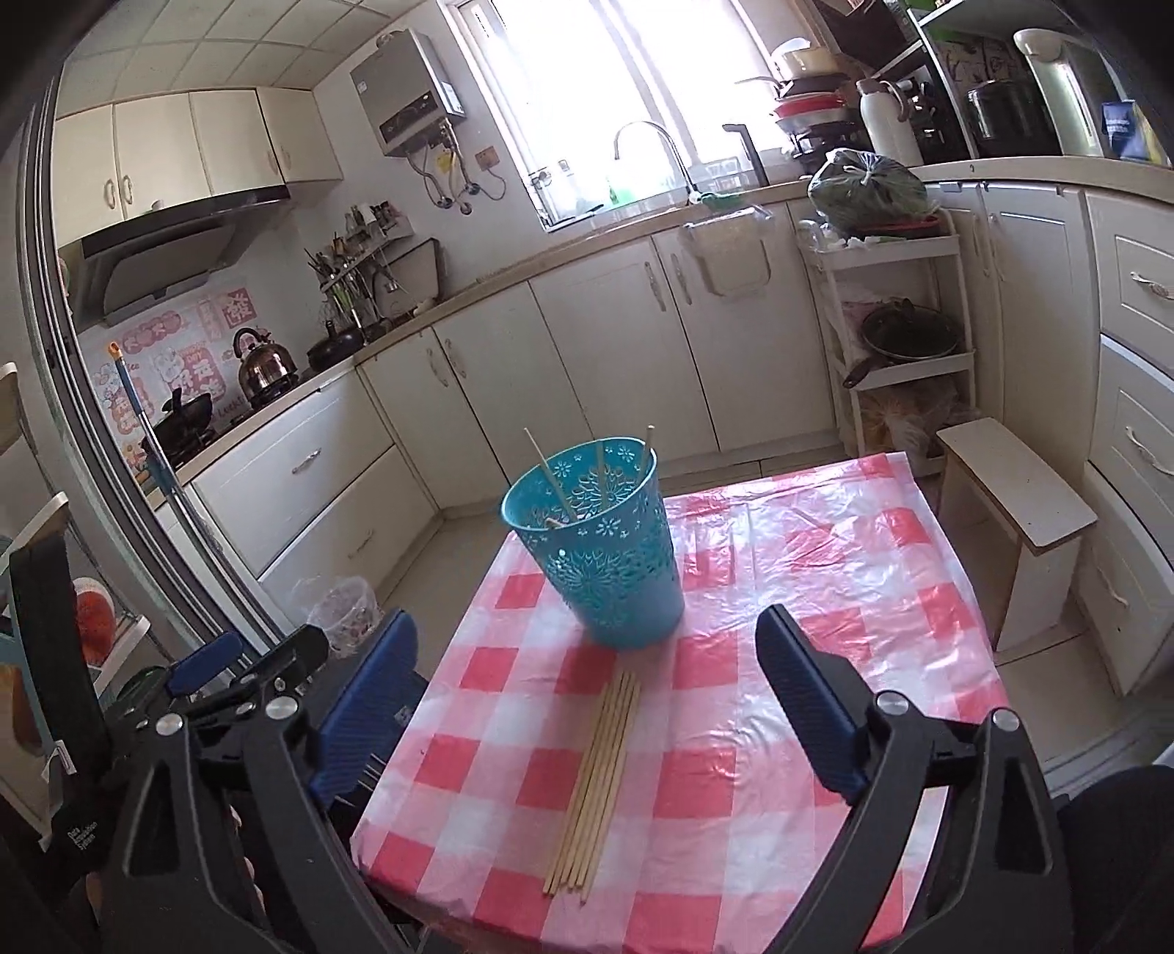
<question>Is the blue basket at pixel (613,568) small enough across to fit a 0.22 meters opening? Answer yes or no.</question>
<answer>Yes.</answer>
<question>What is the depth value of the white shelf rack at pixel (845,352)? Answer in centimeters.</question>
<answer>Roughly 85 centimeters from the viewpoint.</answer>
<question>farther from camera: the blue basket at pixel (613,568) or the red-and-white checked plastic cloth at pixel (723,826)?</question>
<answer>The blue basket sits farther back.</answer>
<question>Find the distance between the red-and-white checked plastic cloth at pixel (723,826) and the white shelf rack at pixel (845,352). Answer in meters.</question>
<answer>About 0.96 meters, straight-line.</answer>
